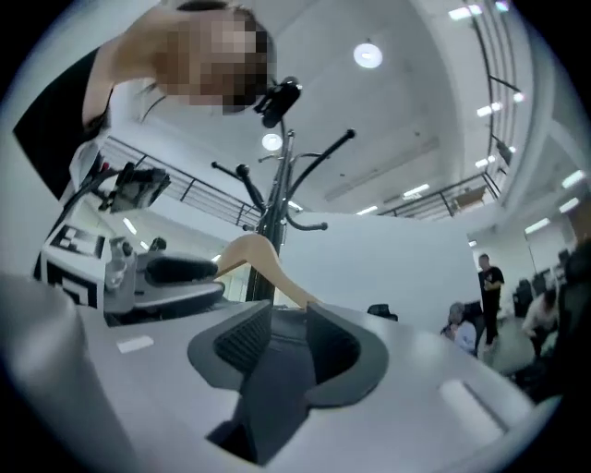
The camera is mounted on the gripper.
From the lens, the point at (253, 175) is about 484 centimeters away.
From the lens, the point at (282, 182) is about 34 centimeters away.
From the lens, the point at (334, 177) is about 524 centimeters away.
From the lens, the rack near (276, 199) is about 33 centimeters away.
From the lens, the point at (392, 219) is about 209 centimeters away.
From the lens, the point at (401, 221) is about 199 centimeters away.
